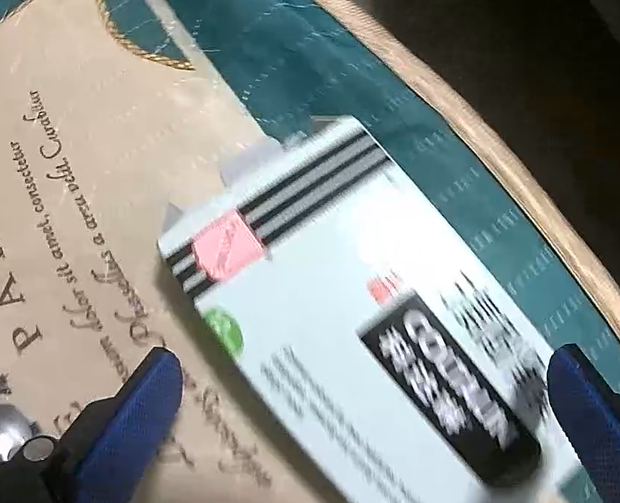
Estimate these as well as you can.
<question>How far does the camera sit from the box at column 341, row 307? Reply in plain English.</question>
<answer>Somewhere near 11.9cm.</answer>
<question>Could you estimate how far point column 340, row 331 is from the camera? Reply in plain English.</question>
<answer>Estimated at 11.7cm.</answer>
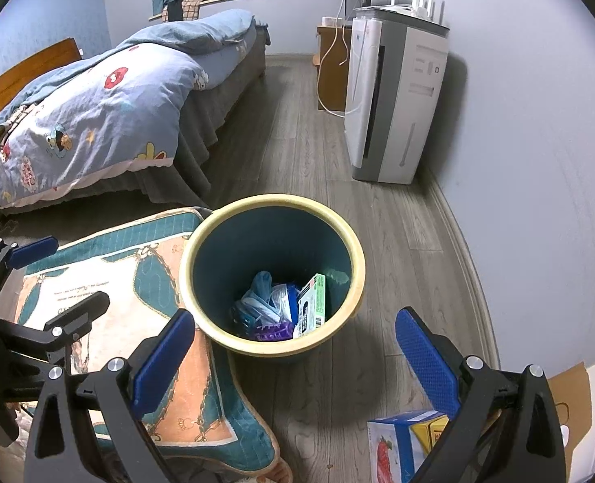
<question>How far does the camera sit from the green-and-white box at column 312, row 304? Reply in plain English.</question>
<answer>Somewhere near 42.8cm.</answer>
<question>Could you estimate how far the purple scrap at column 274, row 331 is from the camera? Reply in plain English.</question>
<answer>Estimated at 45.6cm.</answer>
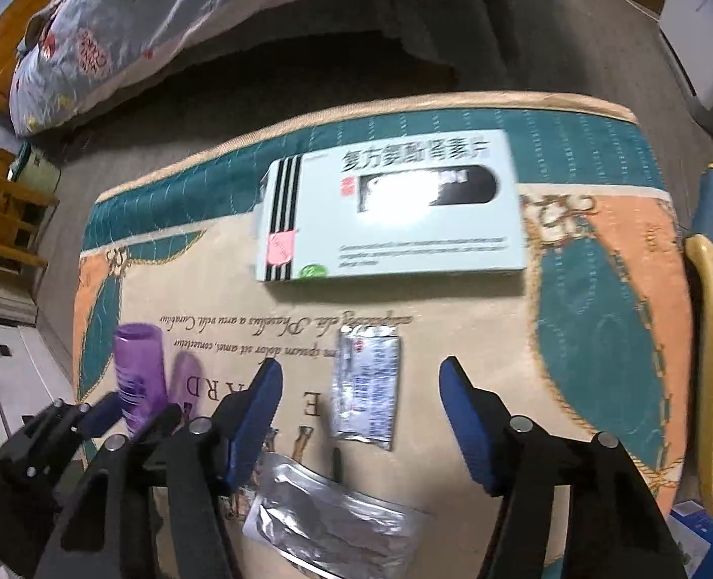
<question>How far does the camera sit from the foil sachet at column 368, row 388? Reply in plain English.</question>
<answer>Somewhere near 13.9cm.</answer>
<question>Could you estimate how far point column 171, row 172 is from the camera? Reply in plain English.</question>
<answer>Estimated at 20.8cm.</answer>
